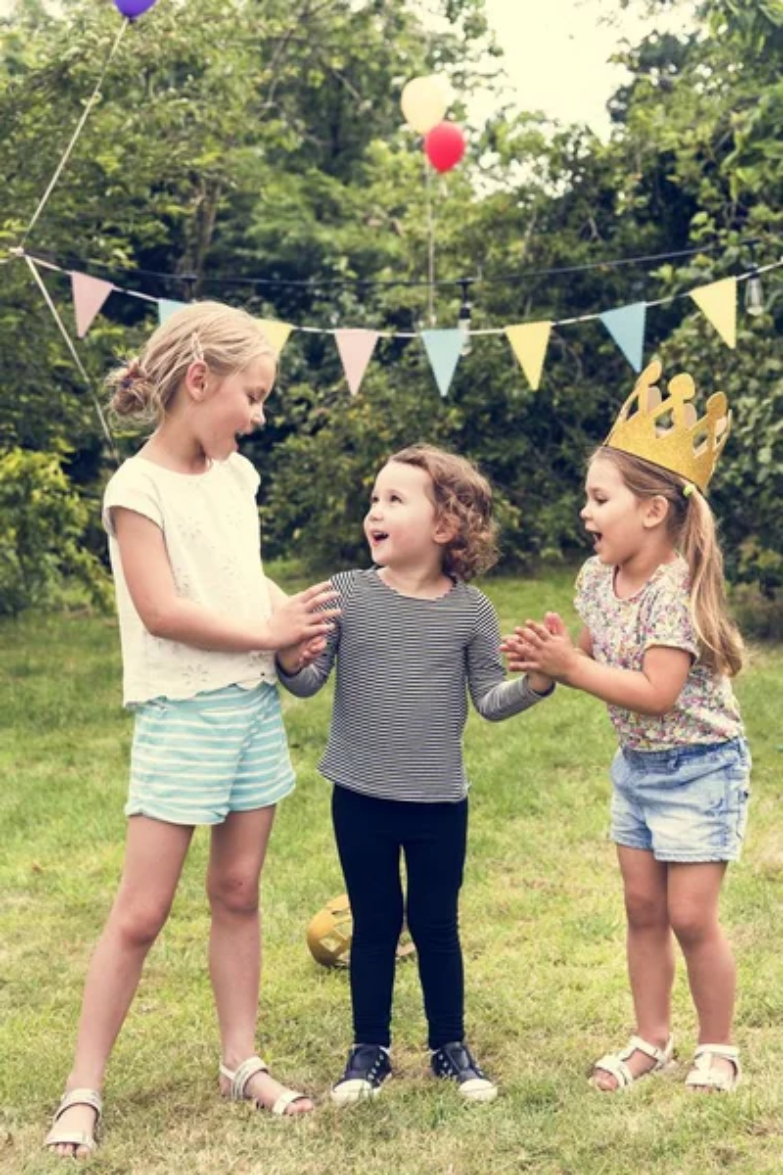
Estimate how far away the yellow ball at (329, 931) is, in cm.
391.8
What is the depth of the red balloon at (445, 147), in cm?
957.8
